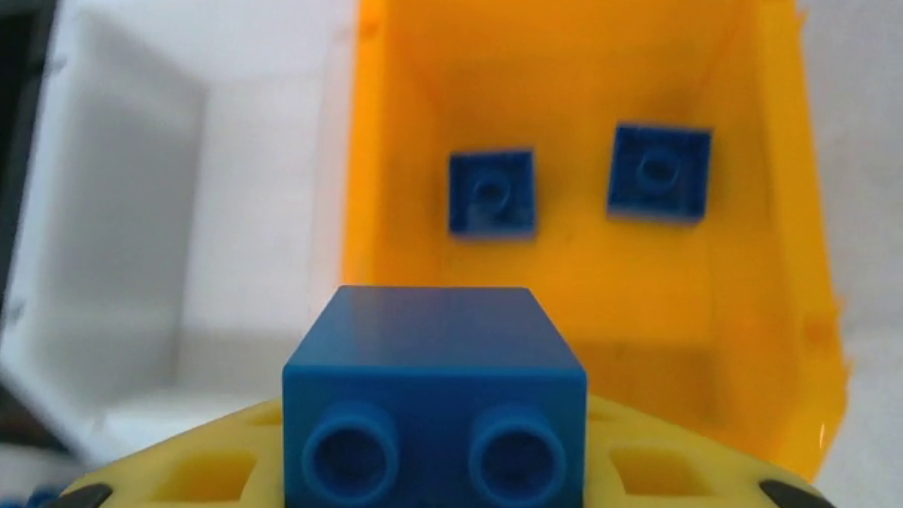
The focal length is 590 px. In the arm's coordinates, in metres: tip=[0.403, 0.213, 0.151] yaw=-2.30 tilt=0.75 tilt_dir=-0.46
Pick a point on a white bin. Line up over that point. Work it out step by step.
White bin: pixel (116, 214)
Where the gripper would land: (516, 383)
Offset right in the picture ~ -0.145 m
Offset up in the picture ~ 0.063 m
Picture right, in the arm's axes = (cos(yaw), sin(yaw)) = (cos(-2.30), sin(-2.30)) = (-0.666, -0.746)
Picture up, in the arm's axes = (-sin(yaw), cos(yaw)) = (0.746, -0.666)
Move = offset right * picture right + offset up * picture up = -0.145 * (-0.666, -0.746) + 0.063 * (0.746, -0.666) = (0.144, 0.066) m
New position = tip + move = (0.403, 0.213) + (0.144, 0.066) = (0.547, 0.279) m
Length of the move = sqrt(0.144**2 + 0.066**2) = 0.158 m
Lined up to begin with (within 0.02 m)? 0.158 >= 0.02, so no
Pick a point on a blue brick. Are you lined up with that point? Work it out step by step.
Blue brick: pixel (432, 400)
Where the gripper would land: (516, 383)
Offset right in the picture ~ 0.009 m (measured in the arm's xy plane; from this camera angle, the point appears left of the landing spot)
Offset up in the picture ~ 0.005 m (measured in the arm's xy plane; from this camera angle, the point appears below the landing spot)
Picture right, in the arm's axes = (cos(yaw), sin(yaw)) = (cos(-2.30), sin(-2.30)) = (-0.666, -0.746)
Picture up, in the arm's axes = (-sin(yaw), cos(yaw)) = (0.746, -0.666)
Move = offset right * picture right + offset up * picture up = 0.009 * (-0.666, -0.746) + 0.005 * (0.746, -0.666) = (-0.002, -0.010) m
New position = tip + move = (0.403, 0.213) + (-0.002, -0.010) = (0.401, 0.203) m
Length of the move = sqrt((-0.002)**2 + (-0.010)**2) = 0.010 m
Lined up (within 0.02 m)? 0.010 < 0.02, so yes
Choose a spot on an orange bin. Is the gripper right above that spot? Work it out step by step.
Orange bin: pixel (576, 6)
Where the gripper would land: (516, 383)
Offset right in the picture ~ 0.031 m
Offset up in the picture ~ 0.127 m
Picture right, in the arm's axes = (cos(yaw), sin(yaw)) = (cos(-2.30), sin(-2.30)) = (-0.666, -0.746)
Picture up, in the arm's axes = (-sin(yaw), cos(yaw)) = (0.746, -0.666)
Move = offset right * picture right + offset up * picture up = 0.031 * (-0.666, -0.746) + 0.127 * (0.746, -0.666) = (0.074, -0.108) m
New position = tip + move = (0.403, 0.213) + (0.074, -0.108) = (0.477, 0.105) m
Length of the move = sqrt(0.074**2 + (-0.108)**2) = 0.131 m
Lined up (within 0.02 m)? 0.131 >= 0.02, so no
